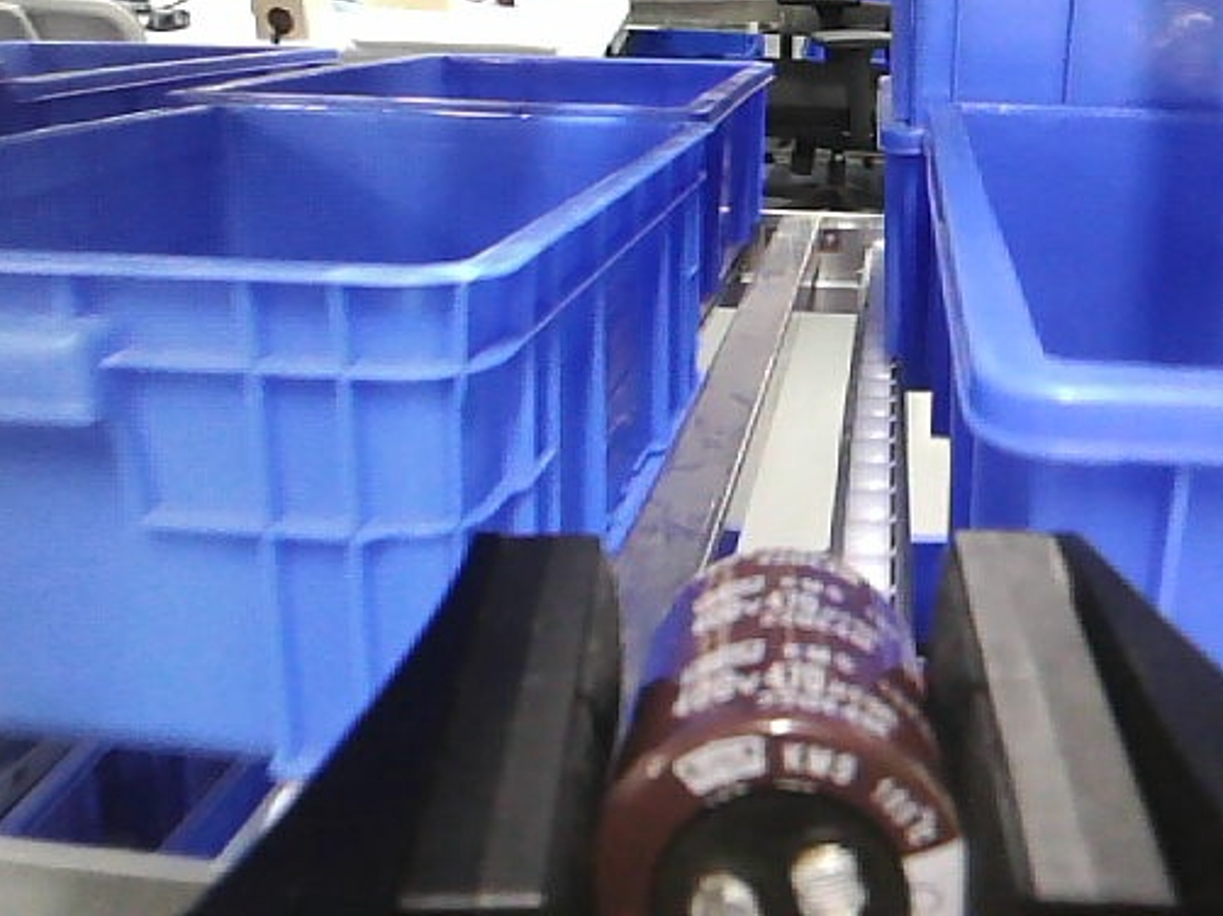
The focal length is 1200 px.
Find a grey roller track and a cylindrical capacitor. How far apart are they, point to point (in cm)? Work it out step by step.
Grey roller track: pixel (868, 442), depth ≈ 69.1 cm
Cylindrical capacitor: pixel (778, 710), depth ≈ 9.8 cm
Gap across the image ≈ 7.7 cm
Depth gap = 69.1 − 9.8 = 59.3 cm
Straight-line distance = √(gap across the image² + depth gap²) = √(7.7² + 59.3²) = 59.8 cm
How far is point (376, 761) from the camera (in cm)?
8.4
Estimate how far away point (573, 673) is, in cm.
9.2
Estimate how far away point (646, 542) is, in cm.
51.9
